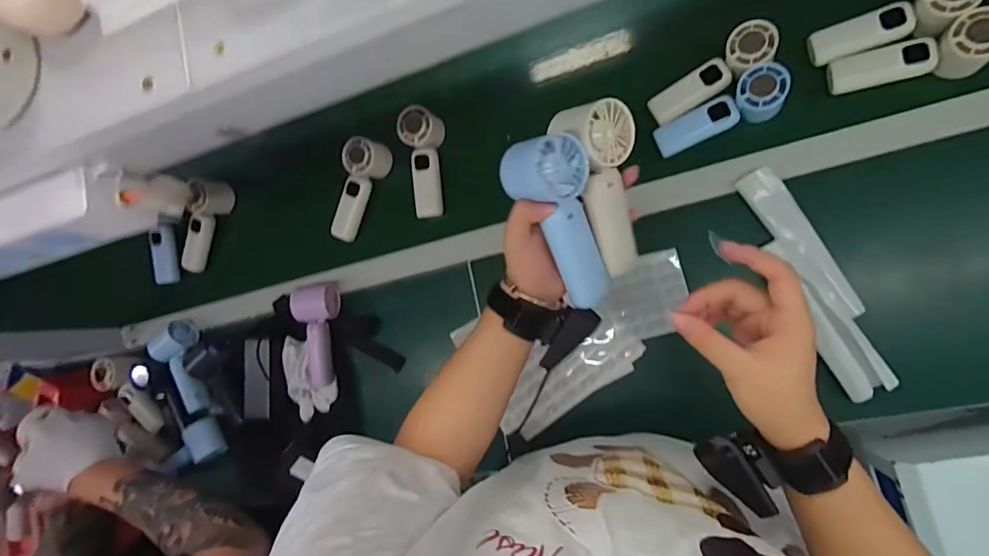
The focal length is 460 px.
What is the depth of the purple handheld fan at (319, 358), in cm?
71.7
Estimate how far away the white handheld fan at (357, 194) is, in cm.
69.9
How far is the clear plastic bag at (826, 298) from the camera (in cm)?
54.7
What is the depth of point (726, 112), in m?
0.561
